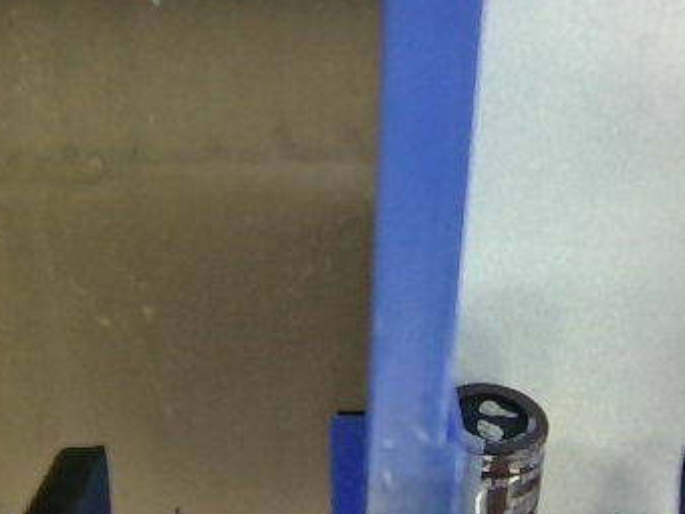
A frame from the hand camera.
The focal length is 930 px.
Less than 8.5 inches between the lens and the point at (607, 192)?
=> No.
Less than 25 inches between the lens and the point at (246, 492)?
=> Yes.
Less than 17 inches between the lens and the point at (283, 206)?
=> Yes.
